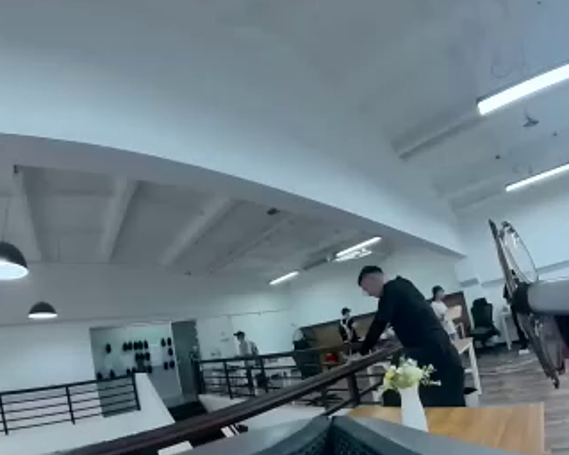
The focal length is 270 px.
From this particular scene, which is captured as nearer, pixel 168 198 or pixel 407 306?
pixel 407 306

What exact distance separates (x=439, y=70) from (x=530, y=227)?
13.862 feet

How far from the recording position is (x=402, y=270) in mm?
6287

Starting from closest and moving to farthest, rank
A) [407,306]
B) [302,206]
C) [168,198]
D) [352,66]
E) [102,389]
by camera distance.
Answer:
1. [407,306]
2. [302,206]
3. [352,66]
4. [168,198]
5. [102,389]

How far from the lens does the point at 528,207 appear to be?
4.58 meters

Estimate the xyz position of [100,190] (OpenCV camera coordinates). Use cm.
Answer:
(-278.0, -66.4, 387.4)

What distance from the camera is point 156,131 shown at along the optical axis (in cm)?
137.3

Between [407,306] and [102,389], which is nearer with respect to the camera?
[407,306]

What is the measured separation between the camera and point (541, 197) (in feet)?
14.51

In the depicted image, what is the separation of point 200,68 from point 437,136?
11.056ft

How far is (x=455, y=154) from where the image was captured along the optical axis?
13.889ft

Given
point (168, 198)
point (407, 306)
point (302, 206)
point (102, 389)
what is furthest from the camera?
point (102, 389)

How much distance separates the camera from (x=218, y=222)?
5.30 meters

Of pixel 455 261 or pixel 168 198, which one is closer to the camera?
pixel 168 198

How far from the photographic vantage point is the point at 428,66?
2.78 meters

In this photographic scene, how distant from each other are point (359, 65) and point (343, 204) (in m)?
1.74

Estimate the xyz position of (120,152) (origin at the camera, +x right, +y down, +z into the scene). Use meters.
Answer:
(-0.763, -0.371, 1.213)

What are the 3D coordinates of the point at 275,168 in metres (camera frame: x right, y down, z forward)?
(-0.063, -0.401, 1.874)

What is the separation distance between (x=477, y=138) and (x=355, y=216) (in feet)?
10.38

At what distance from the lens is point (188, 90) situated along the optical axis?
65.25 inches

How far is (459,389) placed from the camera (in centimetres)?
121.9

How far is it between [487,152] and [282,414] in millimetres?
5823

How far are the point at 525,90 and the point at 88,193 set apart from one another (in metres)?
5.50
